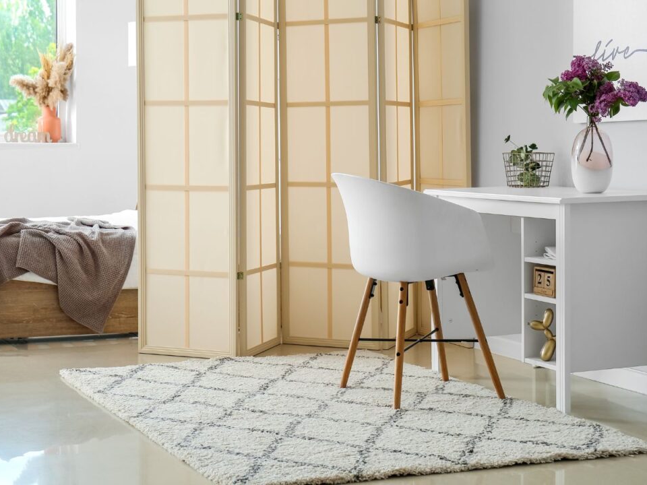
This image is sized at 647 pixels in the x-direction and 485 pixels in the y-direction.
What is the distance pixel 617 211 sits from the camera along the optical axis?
2.98 m

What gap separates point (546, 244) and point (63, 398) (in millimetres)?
1855

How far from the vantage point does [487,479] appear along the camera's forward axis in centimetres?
235

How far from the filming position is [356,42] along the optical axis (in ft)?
13.2

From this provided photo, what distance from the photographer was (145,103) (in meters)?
3.99

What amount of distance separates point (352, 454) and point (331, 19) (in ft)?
7.38

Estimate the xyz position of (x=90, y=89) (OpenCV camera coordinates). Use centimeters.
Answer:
(-179, -118, 672)

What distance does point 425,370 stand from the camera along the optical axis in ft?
11.8

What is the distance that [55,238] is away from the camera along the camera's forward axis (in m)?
4.28

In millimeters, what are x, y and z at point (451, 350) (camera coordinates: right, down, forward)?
(594, 500, 4081)

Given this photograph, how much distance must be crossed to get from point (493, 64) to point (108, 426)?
92.4 inches

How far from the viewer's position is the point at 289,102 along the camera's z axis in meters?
4.14

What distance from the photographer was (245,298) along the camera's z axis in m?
3.91

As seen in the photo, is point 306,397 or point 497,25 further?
point 497,25

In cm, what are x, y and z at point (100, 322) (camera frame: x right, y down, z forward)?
(-110, 39, 433)

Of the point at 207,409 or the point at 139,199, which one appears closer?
the point at 207,409

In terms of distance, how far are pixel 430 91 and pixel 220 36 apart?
107 cm

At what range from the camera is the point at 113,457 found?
253 centimetres

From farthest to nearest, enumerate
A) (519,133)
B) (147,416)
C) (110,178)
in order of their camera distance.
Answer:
(110,178) → (519,133) → (147,416)

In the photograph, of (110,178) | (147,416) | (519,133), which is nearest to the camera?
(147,416)

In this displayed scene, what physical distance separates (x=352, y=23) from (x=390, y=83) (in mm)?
324

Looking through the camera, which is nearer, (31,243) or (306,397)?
(306,397)

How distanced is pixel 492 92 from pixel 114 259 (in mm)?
2001
